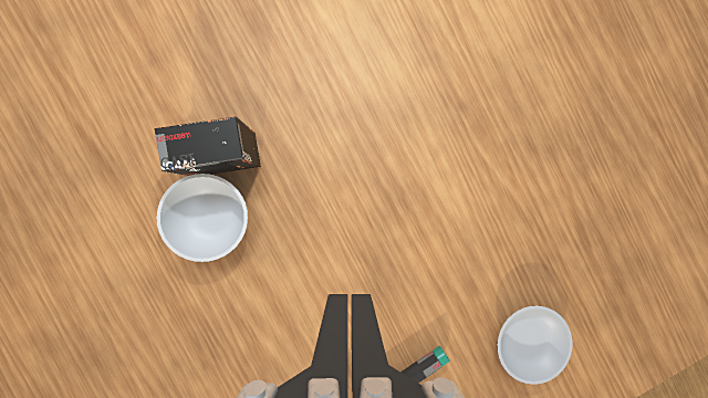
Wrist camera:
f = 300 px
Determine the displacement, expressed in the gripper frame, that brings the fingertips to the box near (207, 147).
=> 114 mm to the left; 57 mm up; 144 mm forward
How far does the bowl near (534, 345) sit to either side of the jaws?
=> 197 mm to the right
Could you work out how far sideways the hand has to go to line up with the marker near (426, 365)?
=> 77 mm to the right
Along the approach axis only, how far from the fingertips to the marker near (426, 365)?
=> 158 mm
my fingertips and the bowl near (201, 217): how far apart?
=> 237 mm
